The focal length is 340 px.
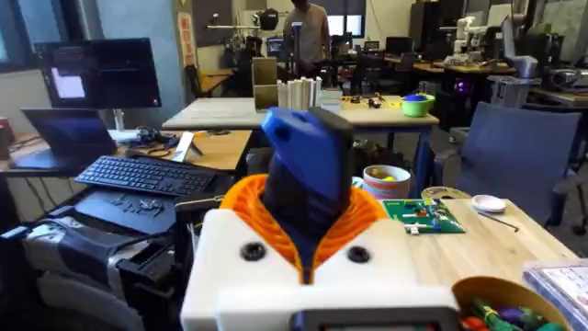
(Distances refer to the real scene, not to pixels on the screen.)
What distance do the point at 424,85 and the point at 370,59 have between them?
0.791m

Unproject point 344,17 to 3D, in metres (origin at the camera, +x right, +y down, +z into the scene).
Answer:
(0.711, -2.157, 5.070)

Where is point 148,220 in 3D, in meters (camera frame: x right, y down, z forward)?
(-0.376, 0.149, 0.847)

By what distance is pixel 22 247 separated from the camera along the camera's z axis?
1.499 feet

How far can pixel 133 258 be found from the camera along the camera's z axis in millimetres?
400

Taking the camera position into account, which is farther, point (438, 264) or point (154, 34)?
point (154, 34)

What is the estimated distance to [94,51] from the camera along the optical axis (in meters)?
1.418

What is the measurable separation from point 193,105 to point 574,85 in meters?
3.232

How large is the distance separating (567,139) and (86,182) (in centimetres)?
186.8

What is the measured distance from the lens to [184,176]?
99.1 cm

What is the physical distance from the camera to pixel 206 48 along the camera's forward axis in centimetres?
375.7

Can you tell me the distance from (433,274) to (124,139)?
4.468 ft

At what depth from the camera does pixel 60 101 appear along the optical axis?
1.500 m

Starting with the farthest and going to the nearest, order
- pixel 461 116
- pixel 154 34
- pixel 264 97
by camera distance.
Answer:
pixel 461 116, pixel 154 34, pixel 264 97

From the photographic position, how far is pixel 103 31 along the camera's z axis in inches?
100.45

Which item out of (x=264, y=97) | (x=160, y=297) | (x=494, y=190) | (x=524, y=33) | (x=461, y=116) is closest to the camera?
(x=160, y=297)

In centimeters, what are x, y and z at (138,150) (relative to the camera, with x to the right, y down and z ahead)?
(-65.1, -4.3, 137.4)

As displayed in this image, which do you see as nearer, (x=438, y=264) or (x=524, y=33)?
(x=438, y=264)

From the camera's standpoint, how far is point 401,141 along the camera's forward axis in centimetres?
368.7

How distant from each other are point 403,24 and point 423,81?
5.589 ft

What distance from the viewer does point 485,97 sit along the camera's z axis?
379.7 cm

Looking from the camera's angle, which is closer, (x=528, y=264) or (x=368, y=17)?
(x=528, y=264)

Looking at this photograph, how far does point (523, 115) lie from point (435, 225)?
1100 millimetres
